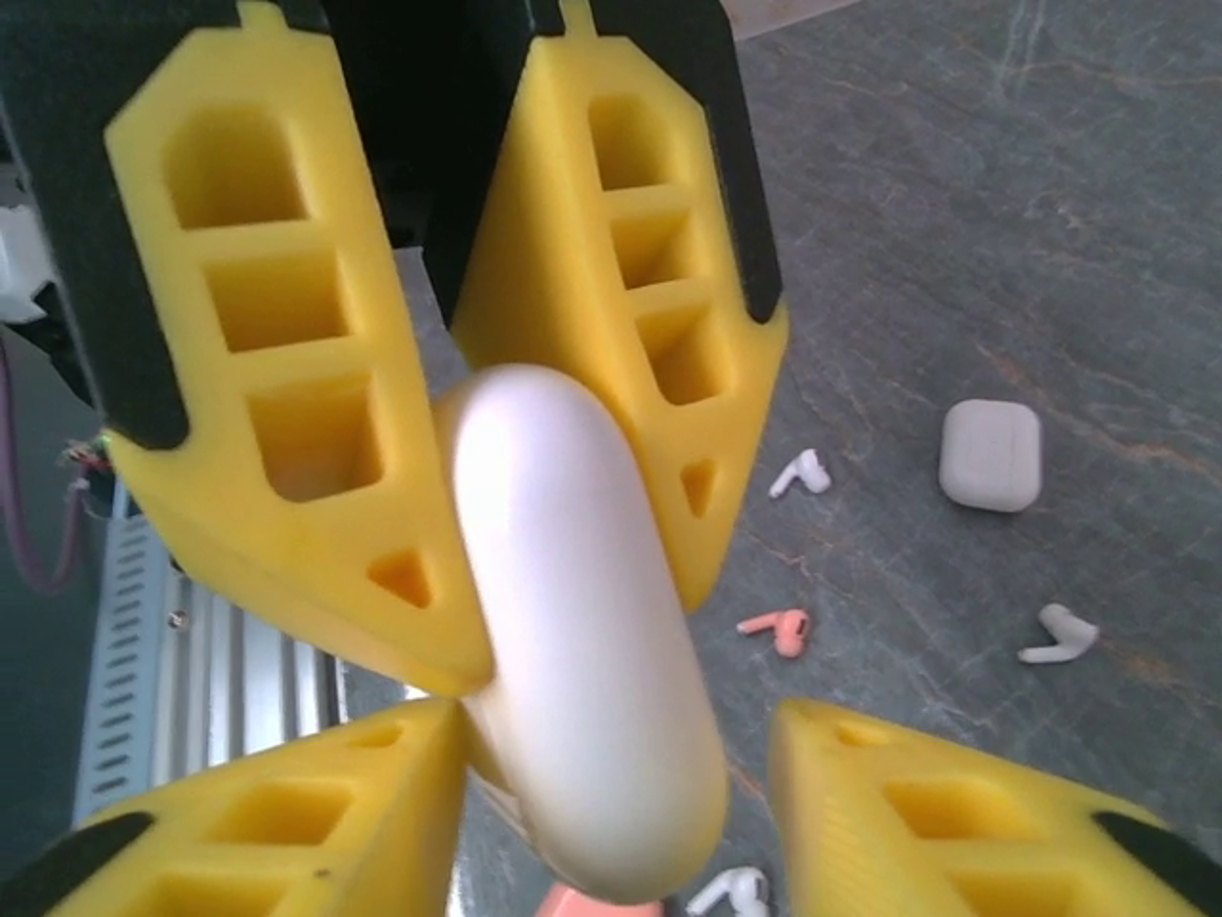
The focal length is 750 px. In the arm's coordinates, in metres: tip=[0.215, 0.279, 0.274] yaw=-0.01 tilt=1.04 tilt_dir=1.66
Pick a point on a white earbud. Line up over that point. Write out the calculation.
White earbud: pixel (745, 887)
Where the gripper would land: (621, 733)
Gap right in the picture ≈ 0.007 m
Gap up in the picture ≈ -0.004 m
Picture right, in the arm's axes = (cos(yaw), sin(yaw)) = (cos(-0.01), sin(-0.01)) = (1.000, -0.010)
Picture up, in the arm's axes = (-sin(yaw), cos(yaw)) = (0.010, 1.000)
Move = gap right * picture right + gap up * picture up = 0.007 * (1.000, -0.010) + (-0.004) * (0.010, 1.000) = (0.007, -0.004) m
Goal = tip + move = (0.215, 0.279) + (0.007, -0.004) = (0.222, 0.275) m
Distance to move = sqrt(0.007^2 + (-0.004)^2) = 0.008 m
Already lined up (within 0.02 m)? 0.008 < 0.02, so yes
